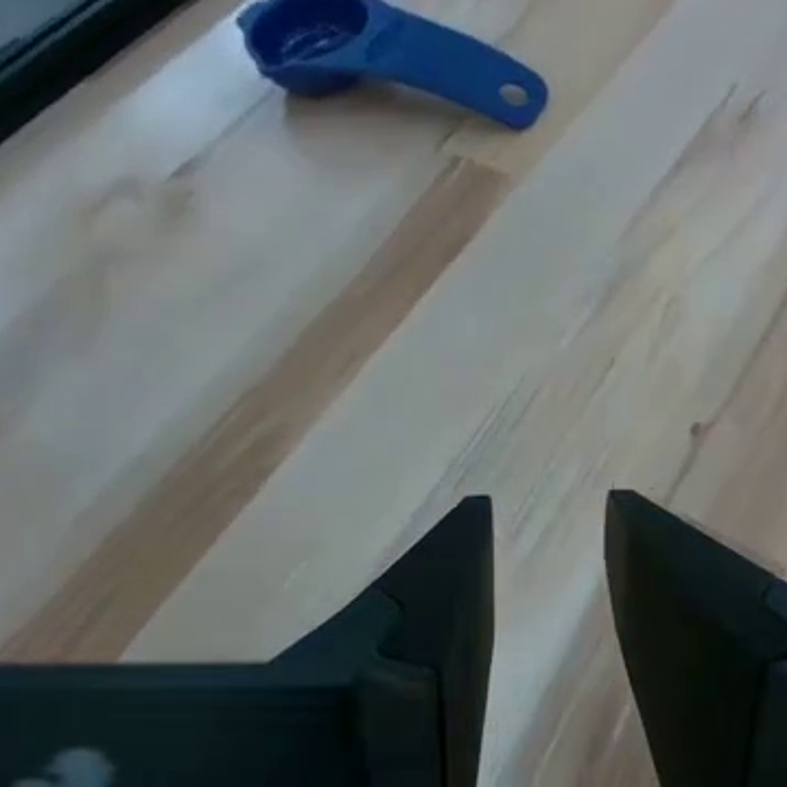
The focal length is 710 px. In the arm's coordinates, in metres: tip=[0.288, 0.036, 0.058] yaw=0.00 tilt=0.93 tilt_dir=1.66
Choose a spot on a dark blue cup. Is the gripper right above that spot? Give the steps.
Dark blue cup: pixel (377, 44)
Going straight down, the gripper lands at: (559, 642)
Gap right in the picture ≈ -0.056 m
Gap up in the picture ≈ 0.220 m
Picture right, in the arm's axes = (cos(yaw), sin(yaw)) = (cos(0.00), sin(0.00)) = (1.000, 0.000)
Picture up, in the arm's axes = (-sin(yaw), cos(yaw)) = (0.000, 1.000)
Move = gap right × picture right + gap up × picture up = -0.056 × (1.000, 0.000) + 0.220 × (0.000, 1.000) = (-0.056, 0.220) m
New position = tip + move = (0.288, 0.036) + (-0.056, 0.220) = (0.232, 0.256) m
Length of the move = √((-0.056)² + 0.220²) = 0.227 m
Lined up (within 0.02 m)? 0.227 ≥ 0.02, so no
